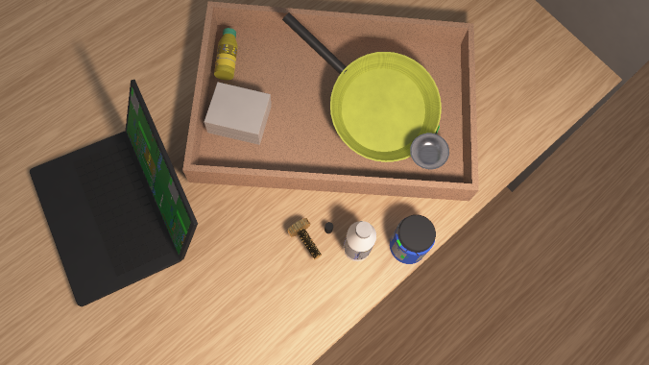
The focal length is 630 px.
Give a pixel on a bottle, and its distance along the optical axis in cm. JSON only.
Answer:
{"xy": [359, 241], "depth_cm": 117.7}

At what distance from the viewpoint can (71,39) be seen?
1.433 meters

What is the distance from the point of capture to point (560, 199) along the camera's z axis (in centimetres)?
226.2

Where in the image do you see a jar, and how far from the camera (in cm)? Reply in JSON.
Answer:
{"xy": [412, 239], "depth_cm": 119.4}

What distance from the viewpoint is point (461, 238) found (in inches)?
86.63

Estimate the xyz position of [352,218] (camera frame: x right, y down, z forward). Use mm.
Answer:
(60, 76, 1323)

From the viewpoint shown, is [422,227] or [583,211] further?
[583,211]

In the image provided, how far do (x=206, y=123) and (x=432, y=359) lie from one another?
3.903ft

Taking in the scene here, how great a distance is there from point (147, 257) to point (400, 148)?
573mm

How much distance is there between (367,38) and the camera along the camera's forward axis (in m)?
1.462

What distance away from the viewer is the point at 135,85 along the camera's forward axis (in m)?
1.192

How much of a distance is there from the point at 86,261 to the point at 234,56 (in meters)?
0.529

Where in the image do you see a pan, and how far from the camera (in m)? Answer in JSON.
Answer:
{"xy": [378, 100], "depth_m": 1.374}

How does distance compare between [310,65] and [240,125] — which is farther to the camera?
[310,65]

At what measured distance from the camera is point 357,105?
137.2cm

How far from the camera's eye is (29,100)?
1381mm

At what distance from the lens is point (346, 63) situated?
4.717 feet

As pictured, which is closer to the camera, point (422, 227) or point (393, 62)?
point (422, 227)

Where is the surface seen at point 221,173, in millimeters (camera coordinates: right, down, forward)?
(-206, -19, 1268)

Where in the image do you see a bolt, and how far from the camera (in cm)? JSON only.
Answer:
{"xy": [304, 236], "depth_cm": 127.5}

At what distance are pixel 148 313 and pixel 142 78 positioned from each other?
51.7 centimetres
